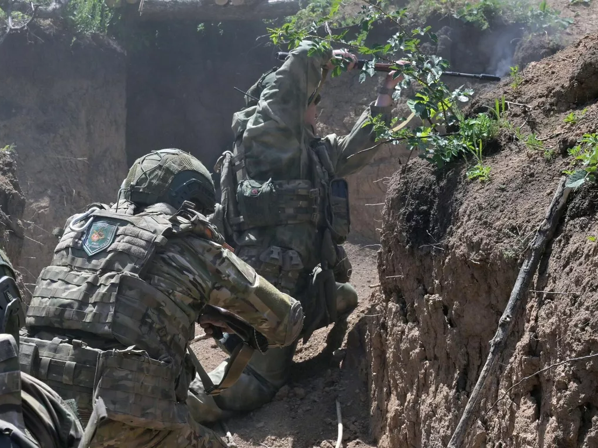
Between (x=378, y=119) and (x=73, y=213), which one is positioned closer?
(x=378, y=119)

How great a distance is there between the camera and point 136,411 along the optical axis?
151 inches

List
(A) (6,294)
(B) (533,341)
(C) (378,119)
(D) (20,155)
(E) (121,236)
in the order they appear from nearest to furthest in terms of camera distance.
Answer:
(A) (6,294) → (B) (533,341) → (E) (121,236) → (C) (378,119) → (D) (20,155)

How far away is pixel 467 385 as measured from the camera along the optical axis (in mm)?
3935

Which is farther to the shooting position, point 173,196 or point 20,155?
point 20,155

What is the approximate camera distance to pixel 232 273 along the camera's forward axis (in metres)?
4.19

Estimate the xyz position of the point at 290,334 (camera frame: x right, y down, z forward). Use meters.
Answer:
(-0.04, 0.54, 4.45)

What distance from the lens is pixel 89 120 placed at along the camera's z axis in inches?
414

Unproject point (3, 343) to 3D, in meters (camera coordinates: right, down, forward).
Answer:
(-0.80, 0.32, 2.39)

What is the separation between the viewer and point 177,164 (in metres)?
4.66

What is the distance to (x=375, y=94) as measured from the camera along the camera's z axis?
32.8 ft

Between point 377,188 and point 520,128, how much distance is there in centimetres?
564

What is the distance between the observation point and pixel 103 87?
10651 mm

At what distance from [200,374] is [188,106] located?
6.74 metres

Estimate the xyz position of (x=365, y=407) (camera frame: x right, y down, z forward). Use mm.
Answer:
(411, 1161, 5825)

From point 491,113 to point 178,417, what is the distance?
214 cm

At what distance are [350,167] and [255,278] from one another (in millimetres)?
2619

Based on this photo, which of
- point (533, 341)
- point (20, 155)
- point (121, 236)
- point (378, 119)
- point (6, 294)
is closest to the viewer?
point (6, 294)

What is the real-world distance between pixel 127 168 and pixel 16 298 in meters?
8.15

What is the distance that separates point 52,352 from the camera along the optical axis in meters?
3.83

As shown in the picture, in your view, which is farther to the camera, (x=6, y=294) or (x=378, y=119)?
(x=378, y=119)

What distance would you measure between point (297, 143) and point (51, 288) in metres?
2.75

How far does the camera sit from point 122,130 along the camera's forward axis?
1086 centimetres
